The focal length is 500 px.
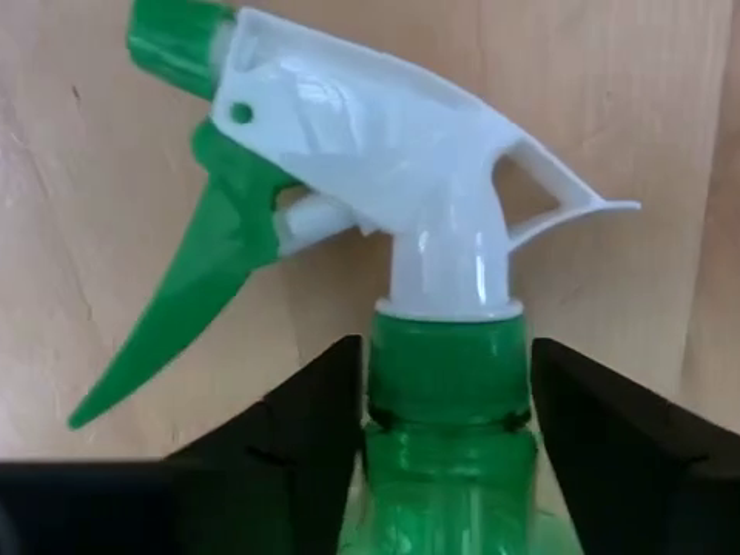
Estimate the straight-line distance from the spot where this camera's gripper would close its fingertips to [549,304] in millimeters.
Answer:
26

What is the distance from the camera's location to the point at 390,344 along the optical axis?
0.09 metres

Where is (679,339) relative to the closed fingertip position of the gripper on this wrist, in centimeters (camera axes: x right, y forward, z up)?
(5.5, 0.5, 0.4)

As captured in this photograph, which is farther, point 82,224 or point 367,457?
point 82,224

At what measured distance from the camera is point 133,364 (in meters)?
0.10

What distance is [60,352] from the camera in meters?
0.13

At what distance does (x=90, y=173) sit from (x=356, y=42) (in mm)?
62

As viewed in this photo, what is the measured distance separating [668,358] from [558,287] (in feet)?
0.11

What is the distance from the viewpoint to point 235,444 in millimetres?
64

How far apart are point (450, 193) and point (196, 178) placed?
55mm

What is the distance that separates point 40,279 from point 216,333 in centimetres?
4.1

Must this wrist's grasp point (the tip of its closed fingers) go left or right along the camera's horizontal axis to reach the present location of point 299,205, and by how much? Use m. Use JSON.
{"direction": "left", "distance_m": 0.031}

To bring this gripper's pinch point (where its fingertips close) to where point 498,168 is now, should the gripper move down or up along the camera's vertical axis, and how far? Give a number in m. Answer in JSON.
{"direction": "up", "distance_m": 0.041}

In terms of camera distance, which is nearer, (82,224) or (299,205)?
(299,205)

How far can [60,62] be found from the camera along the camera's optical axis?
0.10m

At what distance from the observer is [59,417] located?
0.443 ft

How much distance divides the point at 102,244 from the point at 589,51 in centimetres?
10.9

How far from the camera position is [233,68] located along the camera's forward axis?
79 mm

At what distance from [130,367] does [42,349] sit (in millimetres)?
37

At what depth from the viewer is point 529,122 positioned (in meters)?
0.10

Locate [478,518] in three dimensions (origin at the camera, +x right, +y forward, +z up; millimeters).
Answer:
(19, 85, -42)

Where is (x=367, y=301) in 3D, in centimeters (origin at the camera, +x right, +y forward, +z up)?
(0.0, 11.5, -0.5)

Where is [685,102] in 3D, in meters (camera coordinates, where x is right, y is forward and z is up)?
(0.062, 0.093, 0.034)

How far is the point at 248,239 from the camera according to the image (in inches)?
3.61
